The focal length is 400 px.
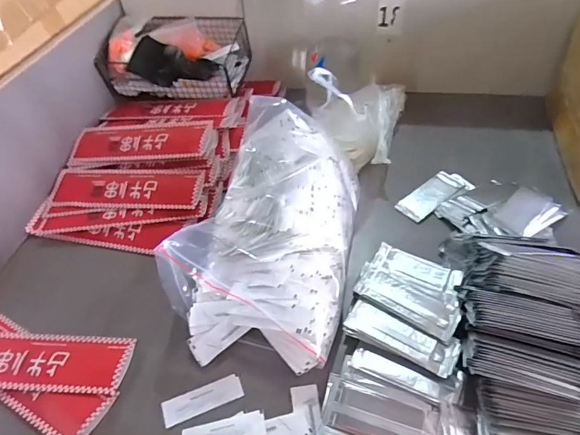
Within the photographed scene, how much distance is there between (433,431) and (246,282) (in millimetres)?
265

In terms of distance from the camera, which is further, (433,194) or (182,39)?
(182,39)

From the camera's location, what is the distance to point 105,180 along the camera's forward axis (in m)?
0.675

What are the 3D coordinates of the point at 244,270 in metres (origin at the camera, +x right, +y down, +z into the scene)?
(-0.058, 0.069, 0.508)

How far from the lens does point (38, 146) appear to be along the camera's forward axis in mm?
688

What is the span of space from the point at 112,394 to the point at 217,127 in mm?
432

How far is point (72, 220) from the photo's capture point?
0.664 meters

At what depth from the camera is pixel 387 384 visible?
1.434 ft

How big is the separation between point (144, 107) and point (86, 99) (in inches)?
4.12

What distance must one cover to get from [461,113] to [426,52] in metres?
0.147

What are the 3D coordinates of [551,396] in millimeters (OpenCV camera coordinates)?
(265, 181, 394)

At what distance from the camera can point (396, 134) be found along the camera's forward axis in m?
0.773

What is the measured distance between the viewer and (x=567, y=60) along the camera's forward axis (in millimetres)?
687

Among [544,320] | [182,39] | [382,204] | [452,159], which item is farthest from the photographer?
[182,39]

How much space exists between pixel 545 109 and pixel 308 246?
1.839 ft

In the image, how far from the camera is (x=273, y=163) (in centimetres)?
57.3

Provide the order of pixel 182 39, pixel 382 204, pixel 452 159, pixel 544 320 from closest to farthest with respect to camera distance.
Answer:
pixel 544 320 < pixel 382 204 < pixel 452 159 < pixel 182 39

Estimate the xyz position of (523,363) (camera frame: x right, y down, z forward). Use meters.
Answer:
(0.237, 0.148, 0.397)

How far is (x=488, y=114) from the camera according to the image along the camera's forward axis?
76.4 centimetres

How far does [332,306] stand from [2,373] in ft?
1.375

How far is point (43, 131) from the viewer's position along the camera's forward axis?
2.275 ft

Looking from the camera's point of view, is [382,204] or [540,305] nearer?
[540,305]

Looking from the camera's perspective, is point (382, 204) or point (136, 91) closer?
point (382, 204)
